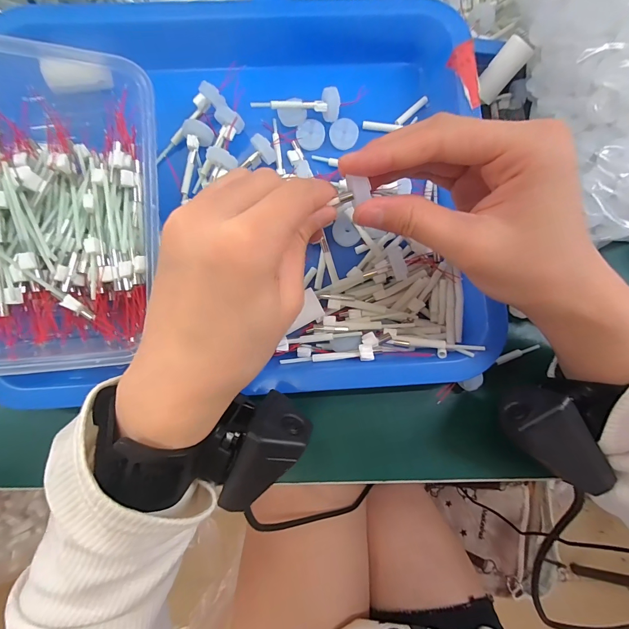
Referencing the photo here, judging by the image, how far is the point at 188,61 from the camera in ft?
0.82

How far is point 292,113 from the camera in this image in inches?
9.22

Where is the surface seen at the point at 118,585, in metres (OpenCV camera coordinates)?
(-0.101, 0.139, 0.167)

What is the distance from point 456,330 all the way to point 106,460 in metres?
0.20

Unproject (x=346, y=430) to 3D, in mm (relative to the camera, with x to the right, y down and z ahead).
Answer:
(22, 78, 220)

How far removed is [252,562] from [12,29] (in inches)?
19.25

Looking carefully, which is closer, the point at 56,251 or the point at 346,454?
the point at 56,251

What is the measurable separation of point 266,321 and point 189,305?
0.03 meters

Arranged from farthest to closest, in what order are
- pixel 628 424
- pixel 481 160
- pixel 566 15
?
1. pixel 566 15
2. pixel 628 424
3. pixel 481 160

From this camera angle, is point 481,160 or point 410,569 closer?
point 481,160

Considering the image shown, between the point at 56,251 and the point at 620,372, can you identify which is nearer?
the point at 620,372

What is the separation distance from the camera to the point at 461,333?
0.21m

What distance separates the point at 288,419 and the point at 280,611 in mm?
303

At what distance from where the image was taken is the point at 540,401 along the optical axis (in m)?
0.17

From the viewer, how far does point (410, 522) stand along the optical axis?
393 mm

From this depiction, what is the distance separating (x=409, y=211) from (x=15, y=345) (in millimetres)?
212

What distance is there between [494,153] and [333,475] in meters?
0.20

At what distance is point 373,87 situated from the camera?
261 millimetres

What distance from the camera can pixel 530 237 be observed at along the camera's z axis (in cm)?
13.5

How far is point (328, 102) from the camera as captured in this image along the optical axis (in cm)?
22.8

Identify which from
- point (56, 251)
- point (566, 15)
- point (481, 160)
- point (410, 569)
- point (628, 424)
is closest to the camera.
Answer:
point (481, 160)

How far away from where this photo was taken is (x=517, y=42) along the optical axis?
0.23 metres

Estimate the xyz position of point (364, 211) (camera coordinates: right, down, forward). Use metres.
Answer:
(0.024, -0.049, 0.154)
